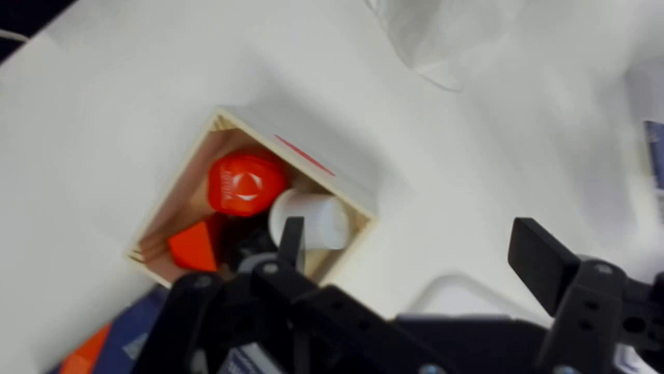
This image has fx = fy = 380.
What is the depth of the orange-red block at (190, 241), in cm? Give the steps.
True size ≈ 3.7 cm
Endpoints: (168, 239), (217, 244)
Size in pixels = √((217 - 168)² + (244 - 239)²) = 49 px
Depth = focal length · true size / size in pixels = 380 · 3.7 / 49 = 28.7 cm
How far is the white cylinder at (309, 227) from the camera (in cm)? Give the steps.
True size ≈ 4.0 cm
Endpoints: (307, 249), (313, 193)
Size in pixels = √((313 - 307)² + (249 - 193)²) = 56 px
Depth = focal length · true size / size in pixels = 380 · 4.0 / 56 = 27.1 cm
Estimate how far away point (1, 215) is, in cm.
34.5
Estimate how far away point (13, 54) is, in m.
0.31
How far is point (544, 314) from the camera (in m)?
0.33
